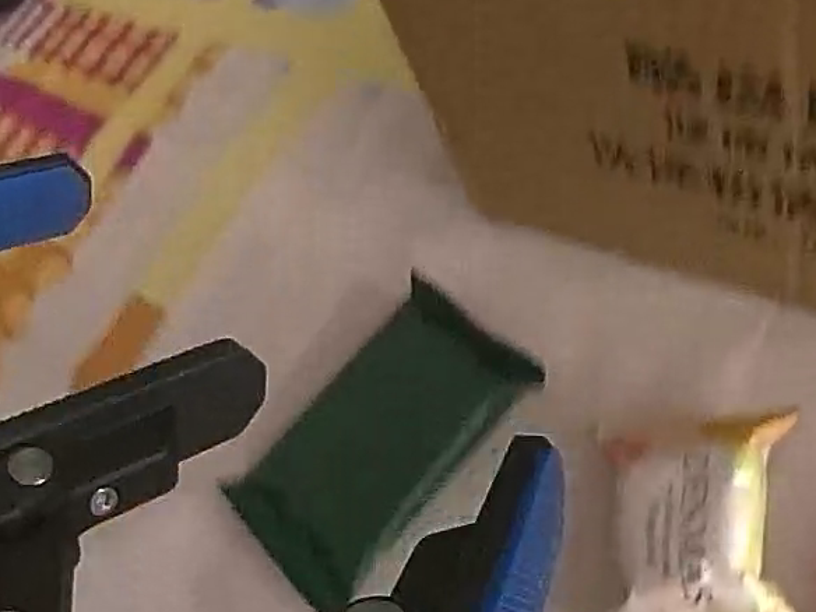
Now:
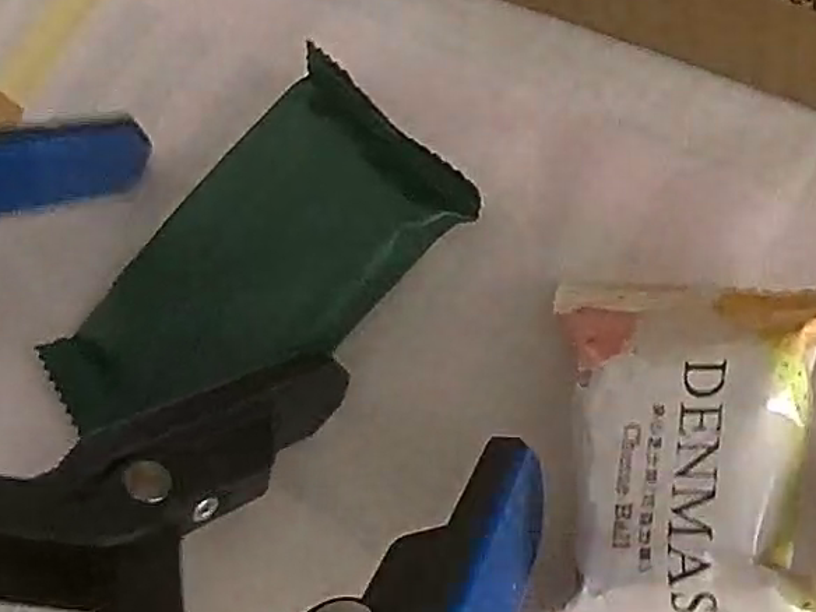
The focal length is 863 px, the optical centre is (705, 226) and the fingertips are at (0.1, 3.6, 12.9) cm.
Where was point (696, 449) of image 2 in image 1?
[693, 505]
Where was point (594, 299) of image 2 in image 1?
[624, 433]
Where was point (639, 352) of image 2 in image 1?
[653, 457]
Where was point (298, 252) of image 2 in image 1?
[418, 419]
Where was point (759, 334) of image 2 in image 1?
[727, 439]
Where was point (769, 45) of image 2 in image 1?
[726, 258]
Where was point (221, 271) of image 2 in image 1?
[364, 429]
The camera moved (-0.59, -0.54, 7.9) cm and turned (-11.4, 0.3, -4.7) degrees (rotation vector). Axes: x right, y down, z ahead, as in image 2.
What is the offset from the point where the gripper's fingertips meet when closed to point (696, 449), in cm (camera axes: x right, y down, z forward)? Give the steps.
In image 1: (693, 505)
Lens distortion: too large to triangulate
Depth ~ 10.9 cm
Right of the camera = (x - centre x) * depth / focal length = (696 - 705) * 10.9 / 863 = -0.1 cm
Down from the camera = (y - centre y) * depth / focal length = (449 - 226) * 10.9 / 863 = 2.8 cm
Offset = (right, down, depth) - fingertips = (-0.1, 2.8, 10.9) - (0.1, 3.6, 12.9) = (-0.2, -0.8, -2.0) cm
Between the fingers? maybe
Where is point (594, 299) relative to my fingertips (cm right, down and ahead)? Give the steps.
In image 1: (624, 433)
Lens distortion: too large to triangulate
Depth ~ 13.9 cm
Right of the camera = (x - centre x) * depth / focal length = (594 - 705) * 13.9 / 863 = -1.8 cm
Down from the camera = (y - centre y) * depth / focal length = (299 - 226) * 13.9 / 863 = 1.2 cm
Offset = (right, down, depth) - fingertips = (-1.8, 1.2, 13.9) - (0.1, 3.6, 12.9) = (-1.9, -2.4, 1.0) cm
Between the fingers? no
